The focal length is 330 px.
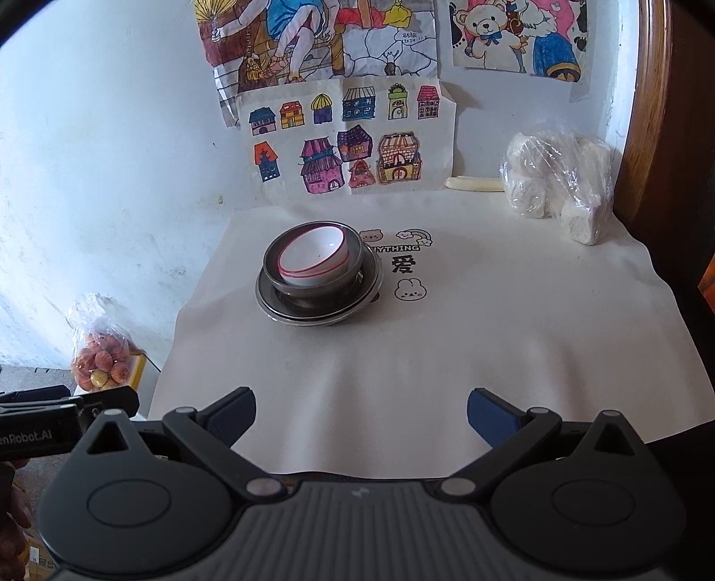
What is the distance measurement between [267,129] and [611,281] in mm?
621

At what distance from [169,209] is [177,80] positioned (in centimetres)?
29.3

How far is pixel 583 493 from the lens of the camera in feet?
0.150

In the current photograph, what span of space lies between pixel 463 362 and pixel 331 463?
175mm

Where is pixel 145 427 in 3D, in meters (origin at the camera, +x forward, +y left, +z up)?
(0.073, 0.060, -0.033)

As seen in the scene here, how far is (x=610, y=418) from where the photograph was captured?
0.070m

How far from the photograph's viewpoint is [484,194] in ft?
1.857

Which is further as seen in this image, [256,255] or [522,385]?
[256,255]

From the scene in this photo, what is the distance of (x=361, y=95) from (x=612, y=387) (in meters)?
0.561

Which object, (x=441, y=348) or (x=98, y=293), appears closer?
(x=441, y=348)

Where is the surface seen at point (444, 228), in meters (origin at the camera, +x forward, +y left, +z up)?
(0.511, -0.134, 0.131)

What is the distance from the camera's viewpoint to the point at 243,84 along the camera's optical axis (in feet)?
1.443

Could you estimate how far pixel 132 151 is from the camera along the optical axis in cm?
50.3

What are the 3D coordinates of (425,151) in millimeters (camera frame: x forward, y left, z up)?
(545, -116, 288)

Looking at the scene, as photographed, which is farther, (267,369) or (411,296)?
(411,296)

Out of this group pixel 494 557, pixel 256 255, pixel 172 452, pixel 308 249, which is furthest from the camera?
pixel 256 255

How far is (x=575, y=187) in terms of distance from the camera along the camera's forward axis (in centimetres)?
40.3

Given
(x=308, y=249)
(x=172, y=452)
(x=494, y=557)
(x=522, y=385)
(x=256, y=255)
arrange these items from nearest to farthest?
(x=494, y=557) → (x=172, y=452) → (x=522, y=385) → (x=308, y=249) → (x=256, y=255)

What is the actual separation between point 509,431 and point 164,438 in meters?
0.101

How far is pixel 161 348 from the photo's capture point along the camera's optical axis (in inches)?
39.99

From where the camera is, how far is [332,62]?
42.3 cm

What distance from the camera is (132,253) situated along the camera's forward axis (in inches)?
27.57

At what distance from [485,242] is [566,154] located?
20.6 cm
